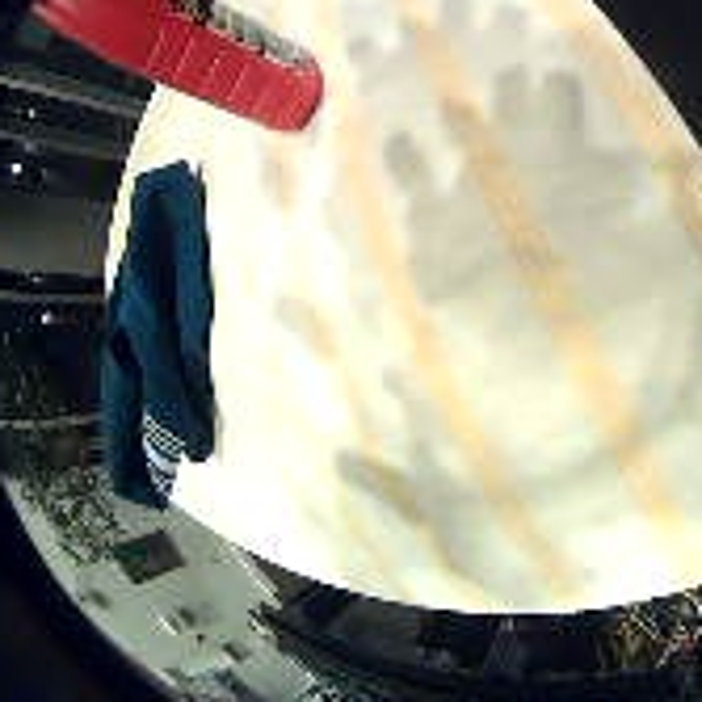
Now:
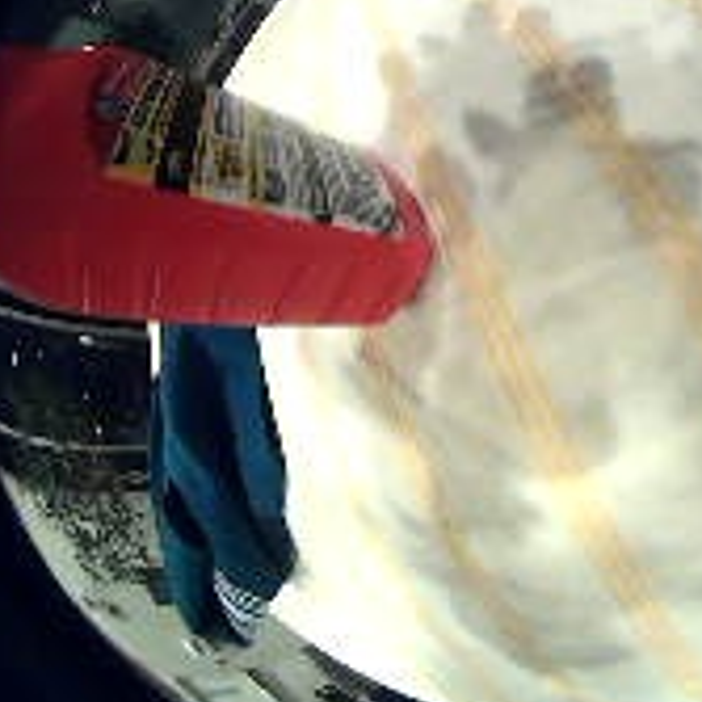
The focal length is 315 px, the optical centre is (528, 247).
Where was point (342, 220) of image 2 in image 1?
[269, 55]
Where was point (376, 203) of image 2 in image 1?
[289, 55]
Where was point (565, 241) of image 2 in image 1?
[389, 71]
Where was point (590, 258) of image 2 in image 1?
[399, 77]
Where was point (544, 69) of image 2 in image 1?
out of view
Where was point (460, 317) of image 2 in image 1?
[331, 126]
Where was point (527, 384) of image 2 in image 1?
[358, 155]
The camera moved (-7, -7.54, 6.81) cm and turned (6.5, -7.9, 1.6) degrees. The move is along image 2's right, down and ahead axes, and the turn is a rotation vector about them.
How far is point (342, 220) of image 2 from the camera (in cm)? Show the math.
In image 1: (269, 55)
Lens distortion: too large to triangulate
Depth by eye: about 8.1 cm
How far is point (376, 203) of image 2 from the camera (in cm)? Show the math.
In image 1: (289, 55)
Lens distortion: too large to triangulate
Depth by eye: about 9.8 cm
